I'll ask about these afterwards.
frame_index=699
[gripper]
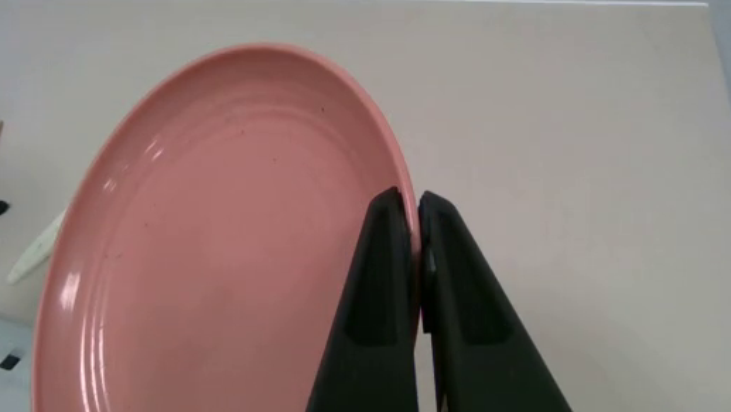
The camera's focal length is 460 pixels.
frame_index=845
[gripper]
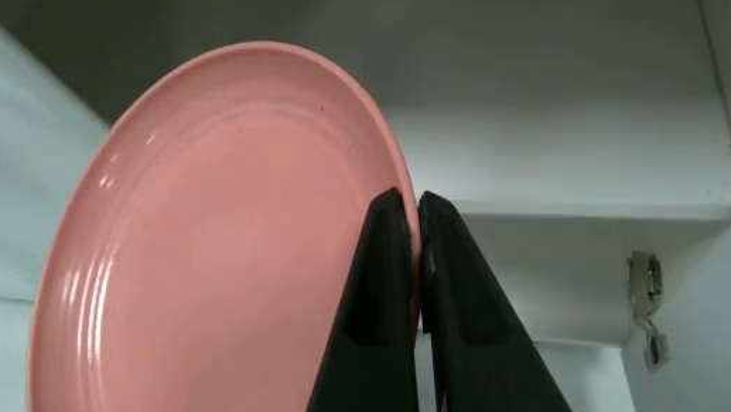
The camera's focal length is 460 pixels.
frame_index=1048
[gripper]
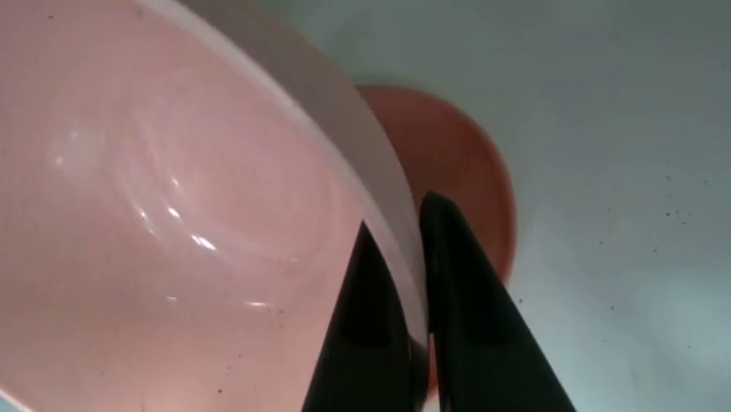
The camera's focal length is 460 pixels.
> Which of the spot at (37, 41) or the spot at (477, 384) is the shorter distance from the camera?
spot at (477, 384)
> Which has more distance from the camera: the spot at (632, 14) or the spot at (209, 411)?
spot at (632, 14)
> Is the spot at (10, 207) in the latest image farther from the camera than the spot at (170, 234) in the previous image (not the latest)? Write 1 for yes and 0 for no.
0
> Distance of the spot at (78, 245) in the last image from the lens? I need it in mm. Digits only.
147
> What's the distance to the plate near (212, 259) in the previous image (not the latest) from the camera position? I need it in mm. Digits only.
165
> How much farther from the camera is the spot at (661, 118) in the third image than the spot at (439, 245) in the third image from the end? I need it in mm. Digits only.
71
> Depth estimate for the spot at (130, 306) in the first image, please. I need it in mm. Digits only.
176
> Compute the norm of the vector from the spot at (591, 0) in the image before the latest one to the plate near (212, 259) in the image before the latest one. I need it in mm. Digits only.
340
